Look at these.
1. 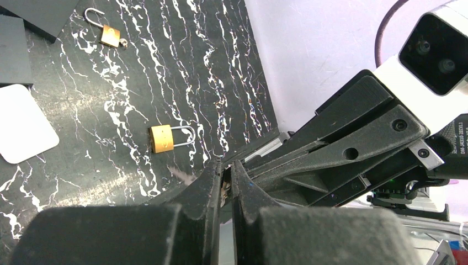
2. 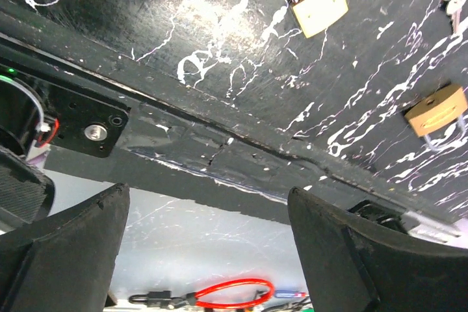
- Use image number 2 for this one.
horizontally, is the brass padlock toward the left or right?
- Right.
